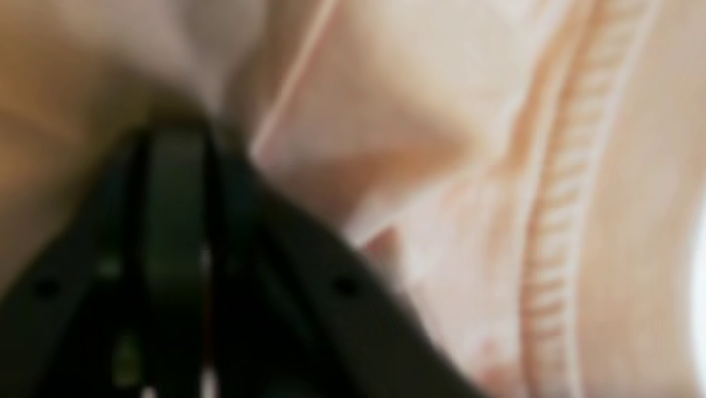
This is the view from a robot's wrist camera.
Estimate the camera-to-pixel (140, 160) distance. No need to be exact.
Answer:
92 mm, roughly.
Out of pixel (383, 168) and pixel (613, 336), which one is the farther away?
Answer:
The more distant is pixel (613, 336).
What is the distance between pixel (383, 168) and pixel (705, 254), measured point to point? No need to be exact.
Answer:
It's about 50 mm.
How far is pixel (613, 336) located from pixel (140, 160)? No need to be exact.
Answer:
Best guess: 78 mm.
